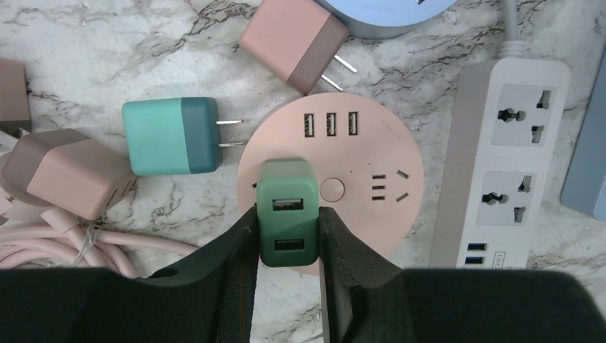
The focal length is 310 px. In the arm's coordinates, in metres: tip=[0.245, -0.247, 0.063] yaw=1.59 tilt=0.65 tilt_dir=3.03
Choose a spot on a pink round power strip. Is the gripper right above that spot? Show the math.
Pink round power strip: at (333, 128)
Where the gripper would land: (290, 213)
Error right in the image: about 0.025 m
Error up in the image: about 0.038 m
Image right, in the arm's axes = (cos(yaw), sin(yaw)) = (cos(1.59), sin(1.59)) = (-0.019, 1.000)
Image up, in the arm's axes = (-sin(yaw), cos(yaw)) = (-1.000, -0.019)
Move = error right * image right + error up * image up = 0.025 * (-0.019, 1.000) + 0.038 * (-1.000, -0.019) = (-0.038, 0.024) m
New position = tip + move = (0.245, -0.247) + (-0.038, 0.024) = (0.207, -0.223) m
Length of the move = sqrt((-0.038)^2 + 0.024^2) = 0.045 m
Lined up (within 0.02 m)? 0.045 >= 0.02, so no
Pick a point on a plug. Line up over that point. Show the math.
Plug: at (286, 185)
Where the gripper would land: (290, 213)
Error right in the image: about -0.003 m
Error up in the image: about 0.019 m
Image right, in the arm's axes = (cos(yaw), sin(yaw)) = (cos(1.59), sin(1.59)) = (-0.019, 1.000)
Image up, in the arm's axes = (-sin(yaw), cos(yaw)) = (-1.000, -0.019)
Move = error right * image right + error up * image up = -0.003 * (-0.019, 1.000) + 0.019 * (-1.000, -0.019) = (-0.019, -0.003) m
New position = tip + move = (0.245, -0.247) + (-0.019, -0.003) = (0.226, -0.250) m
Length of the move = sqrt((-0.019)^2 + (-0.003)^2) = 0.019 m
Lined up to begin with (within 0.02 m)? 0.019 < 0.02, so yes
